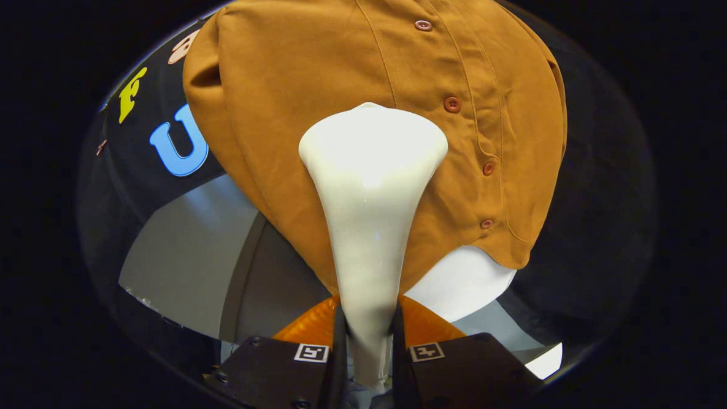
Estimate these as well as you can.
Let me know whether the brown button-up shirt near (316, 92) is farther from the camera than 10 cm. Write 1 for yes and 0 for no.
1
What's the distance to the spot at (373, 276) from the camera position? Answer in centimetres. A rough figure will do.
Maybe 11 cm.
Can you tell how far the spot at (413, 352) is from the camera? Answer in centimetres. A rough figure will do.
Approximately 6 cm.
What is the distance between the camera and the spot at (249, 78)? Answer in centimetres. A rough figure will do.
Looks like 12 cm.
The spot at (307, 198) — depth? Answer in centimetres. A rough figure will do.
Roughly 17 cm from the viewpoint.
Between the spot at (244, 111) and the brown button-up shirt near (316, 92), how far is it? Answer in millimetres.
Best guess: 66 mm.
